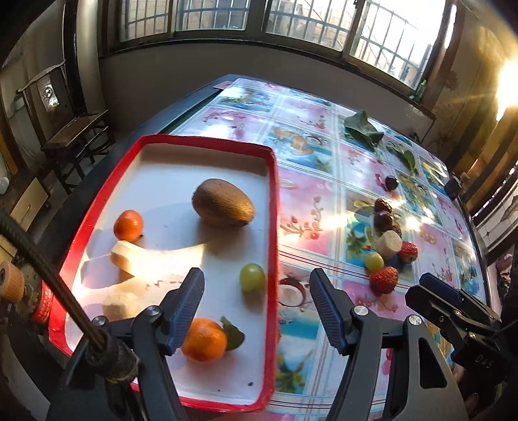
### If the green grape at [252, 278] and the kiwi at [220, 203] were each laid flat in a case, which would need the shorter case, the kiwi or the green grape at [252, 278]? Return JSON.
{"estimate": "the green grape"}

### With image rows numbered from the top starting at zero, is the row number of the green grape at [252, 278] larger than that of the kiwi? Return JSON.
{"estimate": "yes"}

### If both were the same real size, which would look smaller in the photo: the kiwi or the small orange fruit at [206, 339]? Return JSON.
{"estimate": "the kiwi"}

### Is it a mistake to try to cover the green grape at [252, 278] with a cloth cut exactly to the outline of the kiwi? Return JSON.
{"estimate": "no"}

### Suppose a laser rangefinder on the camera measures both. Which reflection returns later, the kiwi or the small orange fruit at [206, 339]? Return JSON.
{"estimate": "the kiwi"}

### If you scatter-plot the objects' pixel coordinates on matplotlib's default y-up axes without inverting them, which of the kiwi or the small orange fruit at [206, 339] is plotted higher? Return JSON.
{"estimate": "the small orange fruit"}

